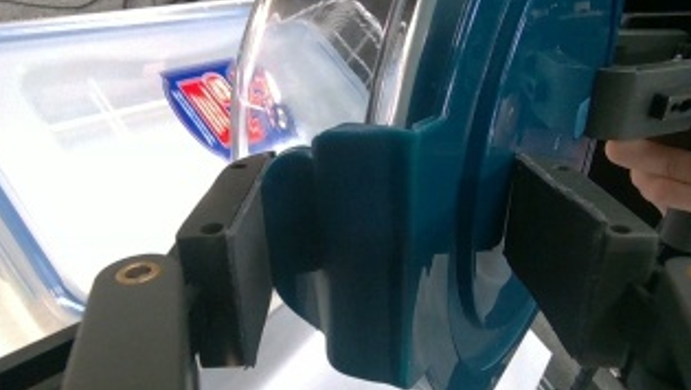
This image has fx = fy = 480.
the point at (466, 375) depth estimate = 12.4 cm
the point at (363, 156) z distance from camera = 8.4 cm
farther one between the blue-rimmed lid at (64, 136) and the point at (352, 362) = the blue-rimmed lid at (64, 136)
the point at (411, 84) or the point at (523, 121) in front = the point at (411, 84)
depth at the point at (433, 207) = 8.9 cm
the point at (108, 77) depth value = 19.4 cm
